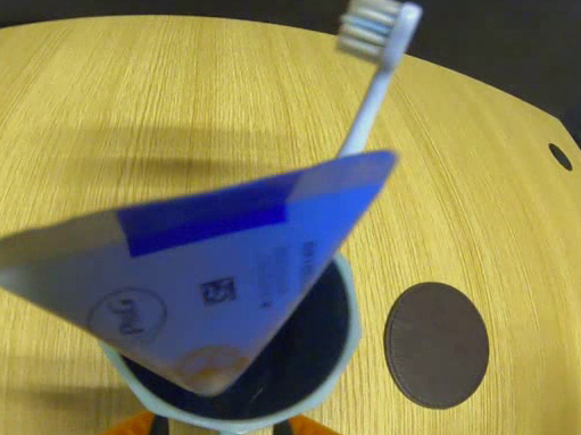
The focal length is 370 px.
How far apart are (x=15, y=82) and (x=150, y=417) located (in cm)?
34.1

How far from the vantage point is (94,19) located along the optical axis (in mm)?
332

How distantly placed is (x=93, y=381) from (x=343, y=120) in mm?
290

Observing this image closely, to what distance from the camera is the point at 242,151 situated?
0.254 m

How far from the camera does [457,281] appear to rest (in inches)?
9.89

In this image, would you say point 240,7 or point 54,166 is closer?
point 54,166

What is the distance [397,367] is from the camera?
20.0cm

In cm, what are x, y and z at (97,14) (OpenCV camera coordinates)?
(-20.8, -29.4, 33.1)

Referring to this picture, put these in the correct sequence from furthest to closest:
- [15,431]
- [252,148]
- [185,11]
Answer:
[185,11] → [252,148] → [15,431]

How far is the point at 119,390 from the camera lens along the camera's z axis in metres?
0.147

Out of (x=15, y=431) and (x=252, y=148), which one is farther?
(x=252, y=148)

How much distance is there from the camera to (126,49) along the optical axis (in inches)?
12.09

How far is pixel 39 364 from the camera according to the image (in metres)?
0.139

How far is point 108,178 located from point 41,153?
6.1 centimetres

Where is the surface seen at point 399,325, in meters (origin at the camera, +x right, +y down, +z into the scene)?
(0.072, 0.074, 0.216)

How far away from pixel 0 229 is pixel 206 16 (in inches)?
14.04

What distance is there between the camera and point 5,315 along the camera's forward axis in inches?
5.78

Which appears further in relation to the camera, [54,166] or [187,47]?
[187,47]

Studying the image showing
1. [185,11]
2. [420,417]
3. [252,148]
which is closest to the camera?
[420,417]

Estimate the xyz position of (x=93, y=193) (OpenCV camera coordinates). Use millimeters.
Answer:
(-121, -20, 203)

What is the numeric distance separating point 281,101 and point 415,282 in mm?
194

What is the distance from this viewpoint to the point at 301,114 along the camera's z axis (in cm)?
29.7

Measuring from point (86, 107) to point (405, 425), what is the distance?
1.125 feet
